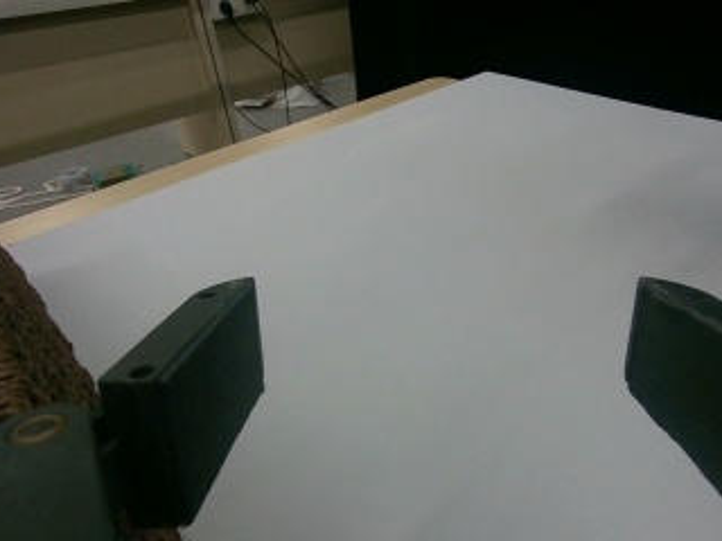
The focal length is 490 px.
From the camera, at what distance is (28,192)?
6.463ft

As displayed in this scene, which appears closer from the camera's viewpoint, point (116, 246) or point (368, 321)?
point (368, 321)

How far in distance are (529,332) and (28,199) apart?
213.0cm

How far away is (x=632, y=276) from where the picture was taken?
1.012 ft

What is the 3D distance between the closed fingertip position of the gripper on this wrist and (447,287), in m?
0.21

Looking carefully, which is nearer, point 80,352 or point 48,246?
point 80,352

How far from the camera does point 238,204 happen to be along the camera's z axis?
0.43 meters

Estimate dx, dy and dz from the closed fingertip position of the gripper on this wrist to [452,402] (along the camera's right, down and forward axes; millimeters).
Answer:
(26, 60, 134)

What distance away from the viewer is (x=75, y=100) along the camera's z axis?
1.44m

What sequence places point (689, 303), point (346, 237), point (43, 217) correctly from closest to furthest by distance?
point (689, 303)
point (346, 237)
point (43, 217)

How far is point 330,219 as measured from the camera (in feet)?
1.31

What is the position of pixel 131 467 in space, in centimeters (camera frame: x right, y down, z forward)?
(-3.2, 2.8, 7.1)

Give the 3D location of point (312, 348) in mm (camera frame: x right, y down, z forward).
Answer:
(-27, 45, 286)

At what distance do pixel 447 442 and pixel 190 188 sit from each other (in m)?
0.35

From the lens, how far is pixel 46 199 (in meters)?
1.89

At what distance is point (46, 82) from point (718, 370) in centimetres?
166.8

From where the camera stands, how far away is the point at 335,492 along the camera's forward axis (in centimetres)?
21.5

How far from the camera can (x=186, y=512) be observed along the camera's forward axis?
0.07 m

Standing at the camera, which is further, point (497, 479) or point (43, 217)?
point (43, 217)

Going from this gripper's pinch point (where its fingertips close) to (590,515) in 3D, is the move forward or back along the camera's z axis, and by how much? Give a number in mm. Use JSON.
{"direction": "forward", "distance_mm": 81}

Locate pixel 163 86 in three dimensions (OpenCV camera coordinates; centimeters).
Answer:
(-59.3, -55.8, 153.7)

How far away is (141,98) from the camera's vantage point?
4.986 feet

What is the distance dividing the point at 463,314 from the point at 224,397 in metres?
0.23

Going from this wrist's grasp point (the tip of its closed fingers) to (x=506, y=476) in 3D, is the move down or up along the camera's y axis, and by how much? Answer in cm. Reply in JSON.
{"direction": "down", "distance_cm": 8.4}

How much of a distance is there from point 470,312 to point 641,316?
0.21 metres

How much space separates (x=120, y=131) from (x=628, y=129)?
1474 mm

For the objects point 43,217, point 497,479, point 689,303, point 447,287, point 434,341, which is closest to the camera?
point 689,303
